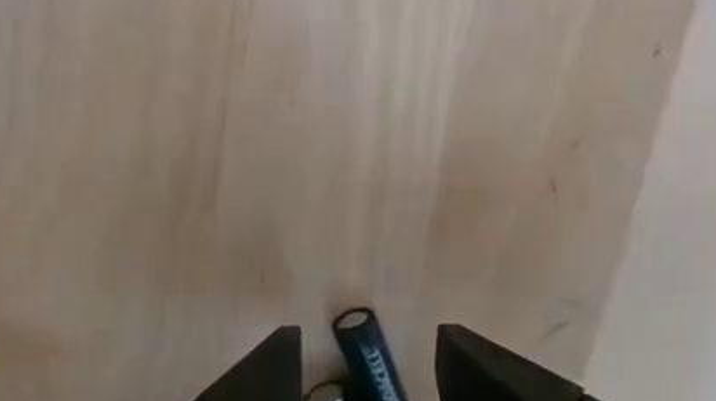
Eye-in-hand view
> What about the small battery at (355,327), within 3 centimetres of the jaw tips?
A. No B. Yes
B
